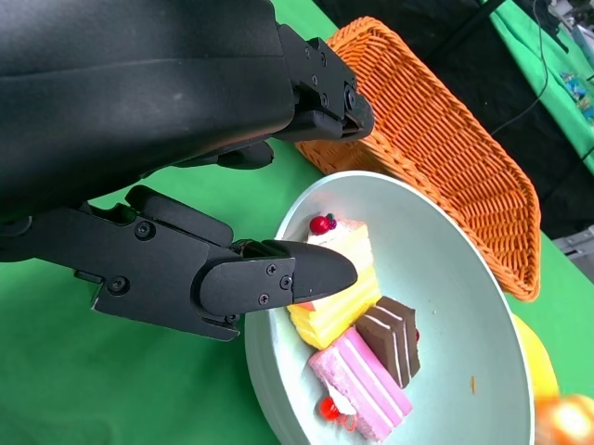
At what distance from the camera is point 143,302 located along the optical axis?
93 millimetres

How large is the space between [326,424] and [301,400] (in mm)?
24

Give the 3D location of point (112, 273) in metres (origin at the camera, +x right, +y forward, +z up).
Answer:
(-0.046, 0.087, -0.012)

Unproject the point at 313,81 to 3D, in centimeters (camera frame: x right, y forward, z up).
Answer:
(0.3, 13.0, 5.1)

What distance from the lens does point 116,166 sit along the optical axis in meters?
0.067

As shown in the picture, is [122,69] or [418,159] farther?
[418,159]

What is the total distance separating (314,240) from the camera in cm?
23.7

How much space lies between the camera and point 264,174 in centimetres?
31.8

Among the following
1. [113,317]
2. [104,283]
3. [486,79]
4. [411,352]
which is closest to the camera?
[104,283]

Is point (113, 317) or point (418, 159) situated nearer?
point (113, 317)

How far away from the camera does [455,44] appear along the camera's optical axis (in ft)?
2.576

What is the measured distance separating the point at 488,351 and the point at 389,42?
32.7 centimetres

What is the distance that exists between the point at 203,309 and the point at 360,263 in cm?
16.4

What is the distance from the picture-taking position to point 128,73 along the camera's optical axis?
0.065 m

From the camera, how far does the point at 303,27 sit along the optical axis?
464mm

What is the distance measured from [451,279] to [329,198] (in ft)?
0.418

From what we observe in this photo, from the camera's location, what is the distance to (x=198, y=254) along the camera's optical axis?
10.1 centimetres

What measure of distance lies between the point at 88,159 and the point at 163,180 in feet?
0.694

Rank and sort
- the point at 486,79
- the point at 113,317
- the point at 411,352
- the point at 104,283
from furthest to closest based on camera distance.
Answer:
the point at 486,79
the point at 411,352
the point at 113,317
the point at 104,283

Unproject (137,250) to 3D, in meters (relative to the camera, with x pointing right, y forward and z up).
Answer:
(-0.041, 0.091, -0.007)

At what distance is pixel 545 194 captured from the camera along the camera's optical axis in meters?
0.895

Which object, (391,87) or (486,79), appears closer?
(391,87)
